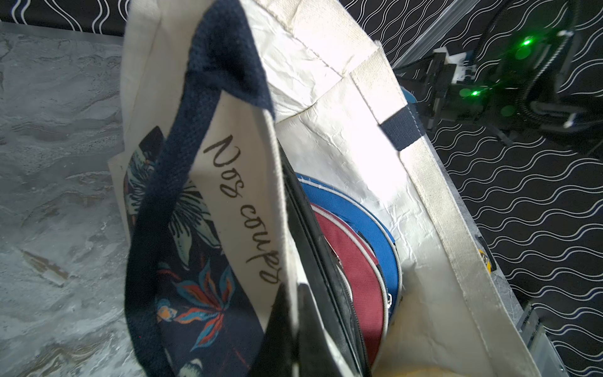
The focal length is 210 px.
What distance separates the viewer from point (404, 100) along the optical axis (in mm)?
175

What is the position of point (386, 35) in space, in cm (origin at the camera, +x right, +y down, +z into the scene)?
(25.3, -38.8, 60.1)

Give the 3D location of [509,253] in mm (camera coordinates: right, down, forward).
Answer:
(580, 187, 574)

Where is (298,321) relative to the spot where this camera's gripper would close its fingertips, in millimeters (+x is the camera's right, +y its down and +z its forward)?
(0, -5, -23)

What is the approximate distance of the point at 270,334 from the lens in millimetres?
67

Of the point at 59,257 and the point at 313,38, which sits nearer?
the point at 313,38

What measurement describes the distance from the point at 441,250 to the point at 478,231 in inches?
19.69

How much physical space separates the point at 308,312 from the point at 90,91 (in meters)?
0.39

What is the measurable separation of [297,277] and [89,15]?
1.575 ft

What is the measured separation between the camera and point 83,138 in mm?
262

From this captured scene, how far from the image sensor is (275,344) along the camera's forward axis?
6.3cm

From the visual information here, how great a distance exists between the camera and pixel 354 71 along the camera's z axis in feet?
0.57

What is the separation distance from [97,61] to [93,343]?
0.34 m

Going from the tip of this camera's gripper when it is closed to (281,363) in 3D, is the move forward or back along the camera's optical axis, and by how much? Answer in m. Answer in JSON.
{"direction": "back", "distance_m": 0.038}

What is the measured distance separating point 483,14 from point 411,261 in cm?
68.4

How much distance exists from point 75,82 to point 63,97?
26mm

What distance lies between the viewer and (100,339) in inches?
8.20

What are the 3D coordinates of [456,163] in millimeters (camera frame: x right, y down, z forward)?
(496, -49, 657)

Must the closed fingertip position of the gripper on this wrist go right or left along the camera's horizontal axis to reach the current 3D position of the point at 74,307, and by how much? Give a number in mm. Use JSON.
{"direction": "left", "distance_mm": 221}

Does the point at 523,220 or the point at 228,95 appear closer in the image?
the point at 228,95

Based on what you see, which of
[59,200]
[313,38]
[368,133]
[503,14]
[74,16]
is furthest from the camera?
[503,14]

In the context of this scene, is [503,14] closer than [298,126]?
No

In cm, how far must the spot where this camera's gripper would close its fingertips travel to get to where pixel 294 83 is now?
14.6

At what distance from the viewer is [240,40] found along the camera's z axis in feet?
0.20

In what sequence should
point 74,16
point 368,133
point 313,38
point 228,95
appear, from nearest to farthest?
point 228,95 < point 313,38 < point 368,133 < point 74,16

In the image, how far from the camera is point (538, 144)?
19.78 inches

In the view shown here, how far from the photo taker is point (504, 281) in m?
0.55
